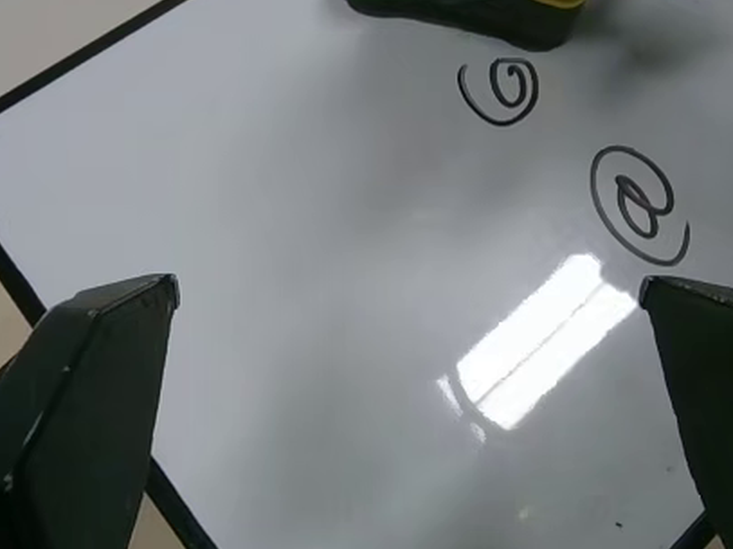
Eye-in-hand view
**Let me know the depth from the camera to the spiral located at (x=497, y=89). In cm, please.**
20.6 cm

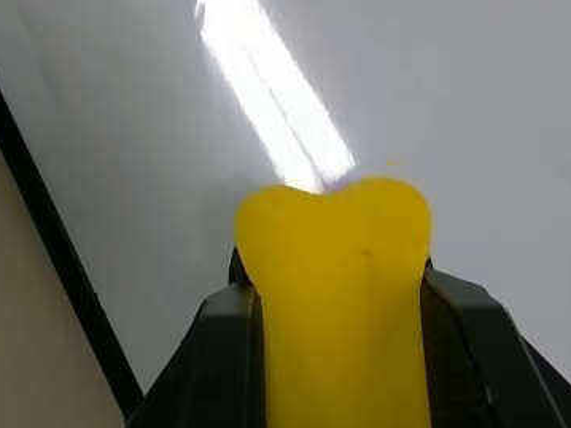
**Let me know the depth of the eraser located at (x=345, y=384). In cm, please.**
8.5 cm

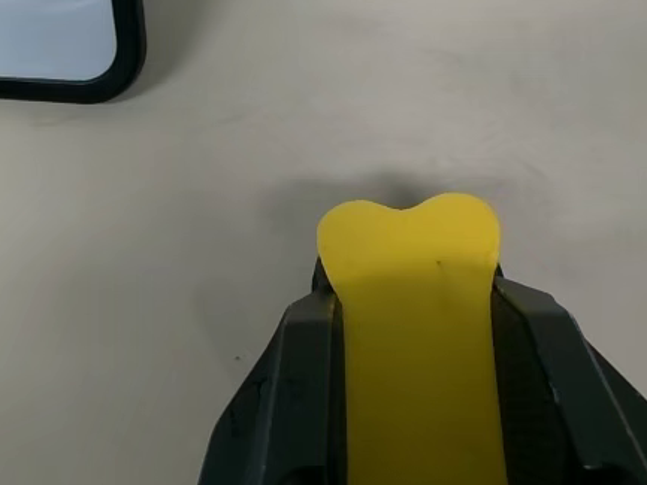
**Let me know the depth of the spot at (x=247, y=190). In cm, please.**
13.0 cm

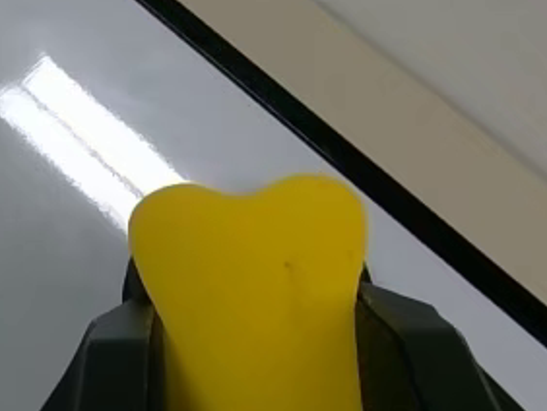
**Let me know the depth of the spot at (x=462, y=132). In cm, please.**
14.3 cm

